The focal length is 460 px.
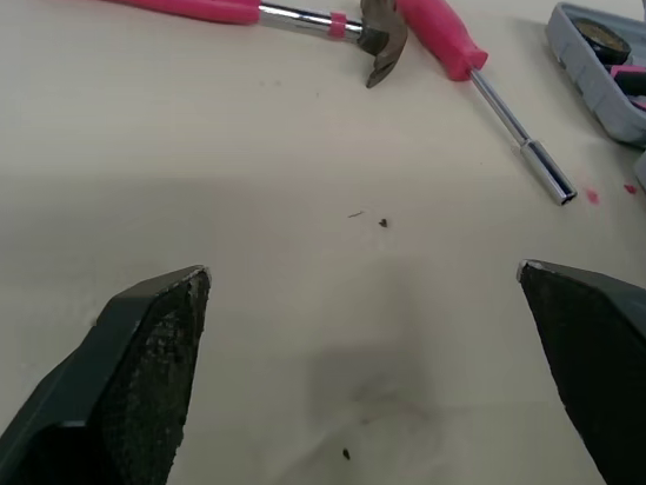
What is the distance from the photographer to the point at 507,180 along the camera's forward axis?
186mm

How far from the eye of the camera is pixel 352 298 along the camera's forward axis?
0.441ft

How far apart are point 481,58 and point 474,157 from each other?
0.057 m

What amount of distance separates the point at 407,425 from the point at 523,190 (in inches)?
4.39

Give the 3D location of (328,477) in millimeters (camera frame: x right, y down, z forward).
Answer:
(1, 54, 107)

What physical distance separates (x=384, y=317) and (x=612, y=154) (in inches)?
6.32

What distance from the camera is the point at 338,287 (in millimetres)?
135

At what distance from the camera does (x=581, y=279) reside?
8.1 cm

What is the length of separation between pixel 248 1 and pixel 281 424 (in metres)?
0.167

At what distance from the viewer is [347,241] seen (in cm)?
14.6

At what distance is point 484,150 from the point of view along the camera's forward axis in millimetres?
194

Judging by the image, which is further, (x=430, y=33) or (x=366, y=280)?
(x=430, y=33)

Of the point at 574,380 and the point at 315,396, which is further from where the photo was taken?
the point at 315,396

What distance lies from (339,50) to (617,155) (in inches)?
5.59

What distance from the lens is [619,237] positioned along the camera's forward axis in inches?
7.19

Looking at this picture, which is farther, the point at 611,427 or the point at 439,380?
the point at 439,380

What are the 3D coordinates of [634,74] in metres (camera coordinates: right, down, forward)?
(0.167, -0.090, 0.242)

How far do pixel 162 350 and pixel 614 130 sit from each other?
0.233m

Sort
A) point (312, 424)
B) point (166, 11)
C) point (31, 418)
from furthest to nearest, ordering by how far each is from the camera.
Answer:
point (166, 11) > point (312, 424) > point (31, 418)

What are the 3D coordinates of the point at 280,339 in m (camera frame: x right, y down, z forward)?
(-0.011, 0.026, 0.122)

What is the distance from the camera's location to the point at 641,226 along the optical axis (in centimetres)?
19.0

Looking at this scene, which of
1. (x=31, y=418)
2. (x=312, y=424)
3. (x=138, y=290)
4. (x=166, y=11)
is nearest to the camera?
(x=31, y=418)

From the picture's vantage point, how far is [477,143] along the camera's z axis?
0.640 feet
